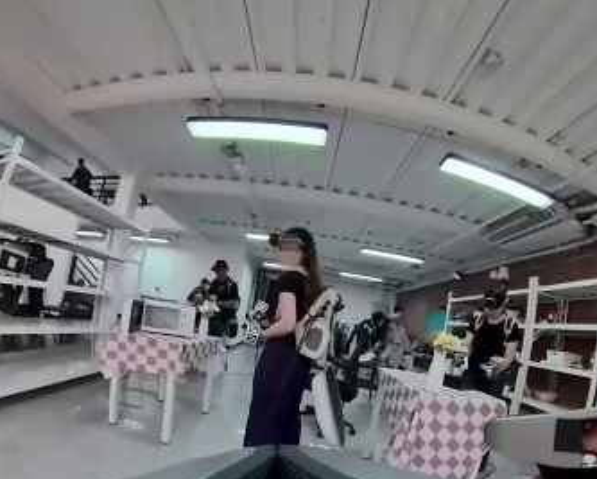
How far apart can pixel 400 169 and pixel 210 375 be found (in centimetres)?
301.7

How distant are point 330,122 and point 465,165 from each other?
4.103ft

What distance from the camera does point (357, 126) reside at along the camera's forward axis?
261.4 cm

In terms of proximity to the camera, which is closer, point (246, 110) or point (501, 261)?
point (246, 110)

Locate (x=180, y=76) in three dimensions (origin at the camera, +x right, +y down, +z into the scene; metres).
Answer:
(-0.927, -1.401, 2.088)

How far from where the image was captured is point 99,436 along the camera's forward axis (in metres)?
1.212

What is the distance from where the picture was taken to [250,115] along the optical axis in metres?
2.649

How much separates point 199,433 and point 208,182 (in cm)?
339.2

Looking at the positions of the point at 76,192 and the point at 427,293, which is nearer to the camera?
the point at 76,192

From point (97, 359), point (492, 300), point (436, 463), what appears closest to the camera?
point (436, 463)

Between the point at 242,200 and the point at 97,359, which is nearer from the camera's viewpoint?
the point at 97,359

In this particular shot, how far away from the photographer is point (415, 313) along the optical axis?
180.10 inches

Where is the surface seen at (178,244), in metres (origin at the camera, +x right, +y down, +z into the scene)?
(-2.291, 0.028, 4.951)

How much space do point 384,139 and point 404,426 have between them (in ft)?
8.286

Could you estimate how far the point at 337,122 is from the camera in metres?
2.618

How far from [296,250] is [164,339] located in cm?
108.4

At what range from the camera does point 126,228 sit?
3.144 meters

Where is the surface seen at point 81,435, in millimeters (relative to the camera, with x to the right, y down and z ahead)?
(-1486, 1219, 1152)

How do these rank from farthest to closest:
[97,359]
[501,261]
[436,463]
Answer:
[501,261], [97,359], [436,463]

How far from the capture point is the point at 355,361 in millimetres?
2382

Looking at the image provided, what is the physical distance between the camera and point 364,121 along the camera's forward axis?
2.519 m

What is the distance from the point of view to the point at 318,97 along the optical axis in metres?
2.036

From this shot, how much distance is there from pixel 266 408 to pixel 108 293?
2.427 metres
